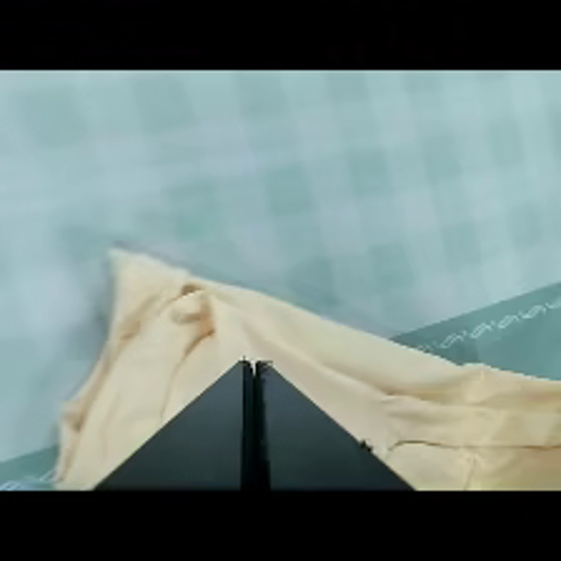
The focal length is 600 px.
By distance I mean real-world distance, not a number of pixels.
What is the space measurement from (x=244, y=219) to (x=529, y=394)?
0.951 feet

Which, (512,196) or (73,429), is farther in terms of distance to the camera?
(512,196)

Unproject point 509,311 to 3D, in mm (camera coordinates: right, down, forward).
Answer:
(228, 20, 552)

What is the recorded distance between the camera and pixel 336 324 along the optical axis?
1.597 ft

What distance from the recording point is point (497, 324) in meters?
0.547

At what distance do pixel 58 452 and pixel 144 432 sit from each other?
0.194 ft

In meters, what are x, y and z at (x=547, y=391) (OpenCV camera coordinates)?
(0.246, 0.087, 0.518)

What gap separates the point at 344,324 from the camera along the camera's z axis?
490mm

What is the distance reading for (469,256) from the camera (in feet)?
1.743

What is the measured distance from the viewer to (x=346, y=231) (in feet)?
1.591

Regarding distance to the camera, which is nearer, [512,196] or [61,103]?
[61,103]

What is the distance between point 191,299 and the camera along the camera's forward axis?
16.56 inches

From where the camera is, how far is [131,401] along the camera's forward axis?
411 mm

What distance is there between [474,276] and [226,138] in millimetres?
254

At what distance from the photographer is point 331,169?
475 mm

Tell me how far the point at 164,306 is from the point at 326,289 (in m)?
0.135

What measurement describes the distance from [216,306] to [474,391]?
23.8 cm

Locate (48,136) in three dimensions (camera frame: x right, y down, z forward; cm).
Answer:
(-14.0, -10.2, 39.7)

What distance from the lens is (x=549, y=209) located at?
1.838ft

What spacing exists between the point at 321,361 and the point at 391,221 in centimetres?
13.5
